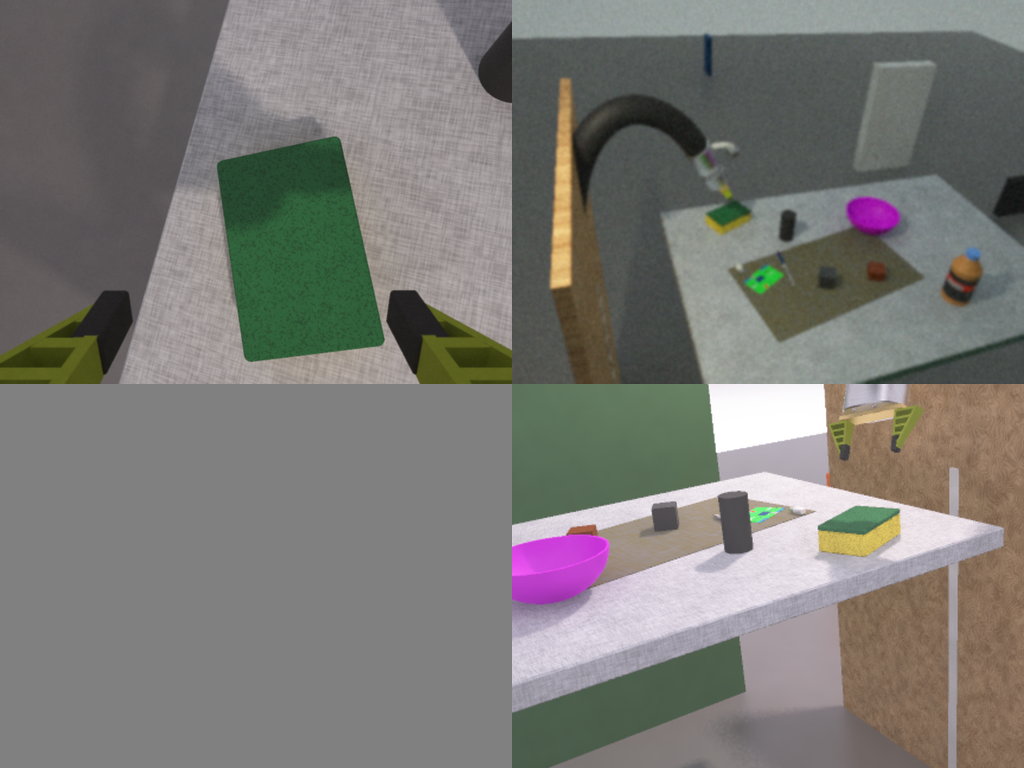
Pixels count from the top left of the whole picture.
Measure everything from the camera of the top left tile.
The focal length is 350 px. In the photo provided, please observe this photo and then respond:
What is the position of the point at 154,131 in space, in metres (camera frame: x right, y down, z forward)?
(-0.288, -0.171, 1.002)

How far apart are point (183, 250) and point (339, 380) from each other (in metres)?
0.121

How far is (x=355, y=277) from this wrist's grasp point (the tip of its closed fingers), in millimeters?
85

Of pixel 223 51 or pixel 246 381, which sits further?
pixel 223 51

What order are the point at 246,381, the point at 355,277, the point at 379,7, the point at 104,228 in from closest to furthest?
the point at 355,277 → the point at 246,381 → the point at 379,7 → the point at 104,228

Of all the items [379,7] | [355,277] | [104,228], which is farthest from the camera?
[104,228]

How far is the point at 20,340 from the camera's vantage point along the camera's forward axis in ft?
3.181

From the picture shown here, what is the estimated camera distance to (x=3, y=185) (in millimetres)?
1066

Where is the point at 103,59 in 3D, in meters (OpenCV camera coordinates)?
(-0.468, -0.405, 1.078)

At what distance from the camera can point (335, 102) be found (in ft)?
0.746

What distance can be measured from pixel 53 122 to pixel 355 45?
1089 millimetres

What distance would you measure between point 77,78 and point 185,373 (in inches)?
43.48

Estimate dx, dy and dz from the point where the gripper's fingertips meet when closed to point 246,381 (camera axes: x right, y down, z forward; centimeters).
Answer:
(-0.7, 7.8, 10.5)

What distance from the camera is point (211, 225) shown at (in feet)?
0.751

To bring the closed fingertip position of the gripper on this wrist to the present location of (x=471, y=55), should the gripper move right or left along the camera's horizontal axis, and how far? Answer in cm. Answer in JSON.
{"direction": "right", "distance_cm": 13.2}

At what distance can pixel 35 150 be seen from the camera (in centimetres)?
106.6

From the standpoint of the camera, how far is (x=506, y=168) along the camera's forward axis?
0.663 feet

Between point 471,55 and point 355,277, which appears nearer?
point 355,277

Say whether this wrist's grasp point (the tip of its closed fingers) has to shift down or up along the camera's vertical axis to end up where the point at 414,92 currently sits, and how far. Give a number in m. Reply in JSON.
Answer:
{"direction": "up", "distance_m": 0.096}

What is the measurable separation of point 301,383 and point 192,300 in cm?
8.1

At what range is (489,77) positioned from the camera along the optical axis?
203mm

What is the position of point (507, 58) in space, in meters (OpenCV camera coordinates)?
(0.131, -0.069, 0.183)

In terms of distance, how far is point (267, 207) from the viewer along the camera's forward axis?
0.188m

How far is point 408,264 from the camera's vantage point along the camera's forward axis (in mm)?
203

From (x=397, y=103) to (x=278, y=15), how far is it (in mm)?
102

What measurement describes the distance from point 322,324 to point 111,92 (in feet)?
3.474
